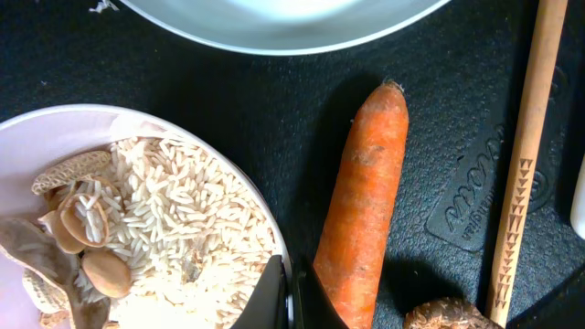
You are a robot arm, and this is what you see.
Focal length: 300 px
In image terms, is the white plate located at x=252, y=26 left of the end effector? Yes
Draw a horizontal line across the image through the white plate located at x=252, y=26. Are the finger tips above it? No
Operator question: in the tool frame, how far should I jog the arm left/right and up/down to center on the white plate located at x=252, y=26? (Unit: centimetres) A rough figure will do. Left: 1cm, then up: 7cm
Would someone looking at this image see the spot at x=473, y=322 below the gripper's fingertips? Yes
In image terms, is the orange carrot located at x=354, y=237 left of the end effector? No
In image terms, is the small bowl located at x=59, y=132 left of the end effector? Yes
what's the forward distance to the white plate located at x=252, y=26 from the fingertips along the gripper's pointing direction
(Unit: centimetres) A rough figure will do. 5cm
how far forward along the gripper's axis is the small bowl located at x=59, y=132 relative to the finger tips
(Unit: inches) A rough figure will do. 1in
